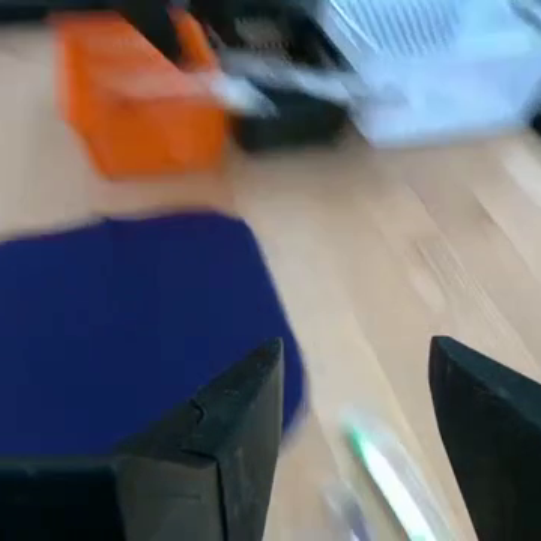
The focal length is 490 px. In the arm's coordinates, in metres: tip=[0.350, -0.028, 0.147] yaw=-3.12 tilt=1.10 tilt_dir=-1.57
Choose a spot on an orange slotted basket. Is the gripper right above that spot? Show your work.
Orange slotted basket: pixel (143, 111)
Spot straight below the gripper: (313, 536)
Error right in the image ≈ -0.118 m
Error up in the image ≈ 0.236 m
Image right, in the arm's axes = (cos(yaw), sin(yaw)) = (cos(-3.12), sin(-3.12)) = (-1.000, -0.022)
Image up, in the arm's axes = (-sin(yaw), cos(yaw)) = (0.022, -1.000)
Move = error right × image right + error up × image up = -0.118 × (-1.000, -0.022) + 0.236 × (0.022, -1.000) = (0.123, -0.233) m
New position = tip + move = (0.350, -0.028) + (0.123, -0.233) = (0.473, -0.261) m
Length of the move = √(0.123² + (-0.233)²) = 0.263 m
Lined up (within 0.02 m)? 0.263 ≥ 0.02, so no
